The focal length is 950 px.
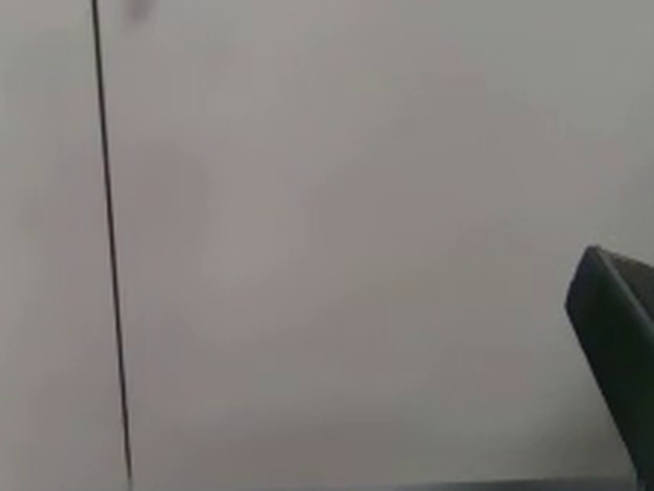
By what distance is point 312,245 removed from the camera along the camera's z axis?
590 mm

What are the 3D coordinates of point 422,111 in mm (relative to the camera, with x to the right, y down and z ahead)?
(49, -72, 546)

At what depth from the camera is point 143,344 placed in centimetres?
61.3

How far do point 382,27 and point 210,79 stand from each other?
0.09 meters

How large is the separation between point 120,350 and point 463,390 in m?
0.25

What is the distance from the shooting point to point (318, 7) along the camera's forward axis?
1.617 feet

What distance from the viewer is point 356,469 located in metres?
0.73

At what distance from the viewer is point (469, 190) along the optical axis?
58.6 cm

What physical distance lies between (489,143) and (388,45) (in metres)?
0.09

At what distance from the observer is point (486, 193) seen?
0.59m

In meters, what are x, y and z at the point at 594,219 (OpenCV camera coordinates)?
(0.158, -0.014, 0.620)

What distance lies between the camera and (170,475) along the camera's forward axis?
2.305 feet

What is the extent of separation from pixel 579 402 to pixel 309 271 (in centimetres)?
25.2

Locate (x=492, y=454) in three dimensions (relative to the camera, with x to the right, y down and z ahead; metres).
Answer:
(0.123, 0.161, 0.751)

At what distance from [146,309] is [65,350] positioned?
6.3cm

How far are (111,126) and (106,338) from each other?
0.16 m

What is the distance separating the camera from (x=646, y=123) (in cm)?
58.2

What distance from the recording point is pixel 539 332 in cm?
67.3
